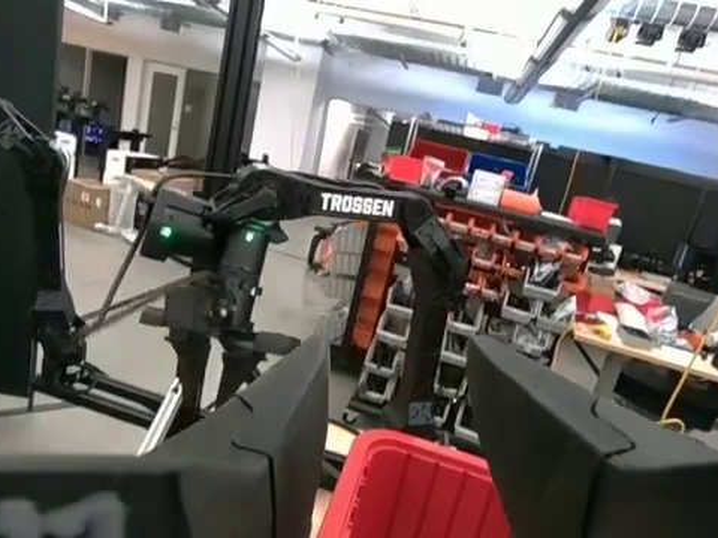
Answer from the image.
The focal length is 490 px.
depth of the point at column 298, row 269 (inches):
182
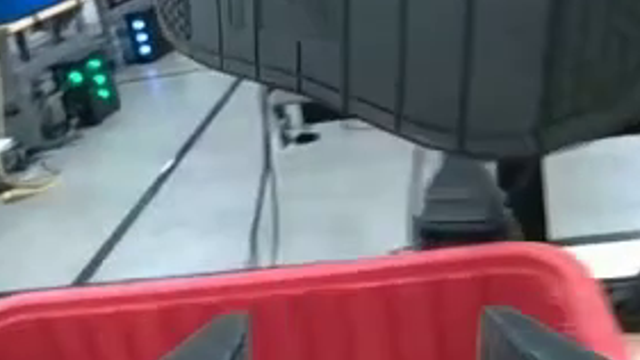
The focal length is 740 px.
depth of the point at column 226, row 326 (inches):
4
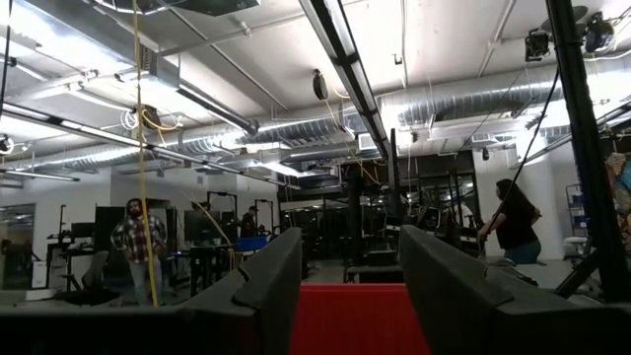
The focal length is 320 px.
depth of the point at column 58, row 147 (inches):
204
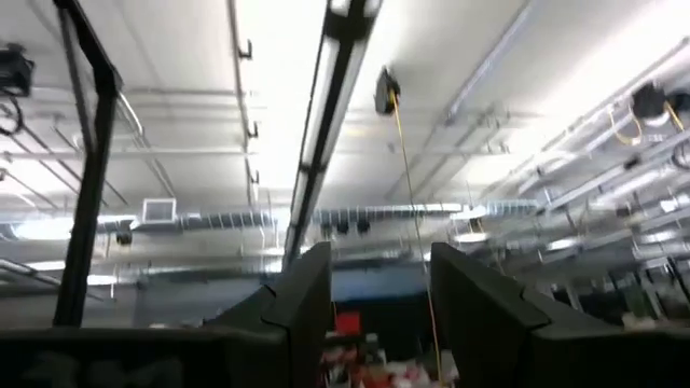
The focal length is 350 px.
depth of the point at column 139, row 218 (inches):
144
